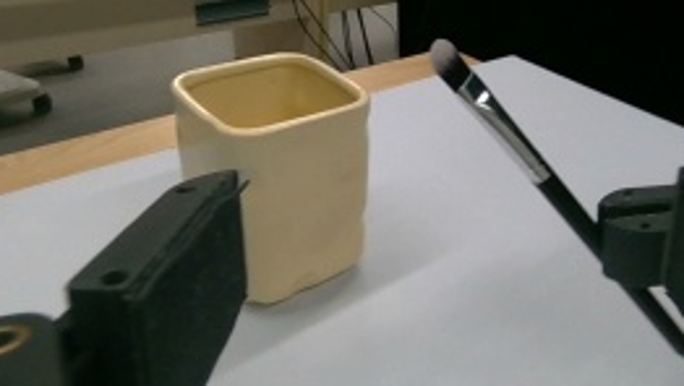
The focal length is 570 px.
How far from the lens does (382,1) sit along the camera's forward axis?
5.939 feet

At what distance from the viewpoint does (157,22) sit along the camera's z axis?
1.464 metres

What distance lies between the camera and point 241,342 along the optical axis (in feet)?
0.960

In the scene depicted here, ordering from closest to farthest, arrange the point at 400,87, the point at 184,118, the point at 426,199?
the point at 184,118
the point at 426,199
the point at 400,87

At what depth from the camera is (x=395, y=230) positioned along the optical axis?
0.368m

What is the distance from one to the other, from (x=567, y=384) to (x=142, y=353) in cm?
25.2

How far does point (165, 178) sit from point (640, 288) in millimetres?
329

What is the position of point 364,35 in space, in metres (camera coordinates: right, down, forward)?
(0.080, -0.551, 1.955)

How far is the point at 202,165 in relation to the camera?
10.94 inches

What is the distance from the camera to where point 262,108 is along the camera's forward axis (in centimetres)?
33.2

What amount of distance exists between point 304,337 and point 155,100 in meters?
1.797

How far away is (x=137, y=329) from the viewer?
0.067 metres

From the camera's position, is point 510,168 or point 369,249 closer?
point 369,249

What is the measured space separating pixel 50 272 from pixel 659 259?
310 millimetres

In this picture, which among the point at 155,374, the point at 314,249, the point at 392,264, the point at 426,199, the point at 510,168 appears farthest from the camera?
the point at 510,168

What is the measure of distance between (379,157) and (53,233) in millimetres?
227

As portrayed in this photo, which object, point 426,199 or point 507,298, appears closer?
point 507,298

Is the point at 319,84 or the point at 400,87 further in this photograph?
the point at 400,87

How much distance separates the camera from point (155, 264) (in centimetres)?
7.0

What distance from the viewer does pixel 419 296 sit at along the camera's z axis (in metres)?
0.319

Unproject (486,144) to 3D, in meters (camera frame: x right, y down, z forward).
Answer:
(0.121, -0.040, 0.464)

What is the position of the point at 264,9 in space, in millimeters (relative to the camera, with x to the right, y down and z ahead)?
(-214, -519, 1601)

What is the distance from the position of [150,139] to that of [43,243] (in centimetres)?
16.3
